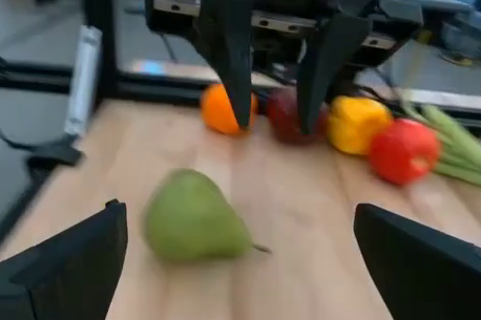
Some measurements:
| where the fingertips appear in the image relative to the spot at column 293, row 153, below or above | Below. |
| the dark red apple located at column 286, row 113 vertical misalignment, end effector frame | Down: 0.05 m. |
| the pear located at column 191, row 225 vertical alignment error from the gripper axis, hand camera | Down: 0.09 m. |
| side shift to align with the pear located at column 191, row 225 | Left: 0.03 m. |
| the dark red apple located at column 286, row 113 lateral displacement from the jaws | Right: 0.08 m. |
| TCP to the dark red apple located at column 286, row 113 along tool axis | 0.34 m. |
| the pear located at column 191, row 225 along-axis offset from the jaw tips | 0.13 m. |
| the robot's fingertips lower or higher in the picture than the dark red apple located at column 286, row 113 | Lower. |
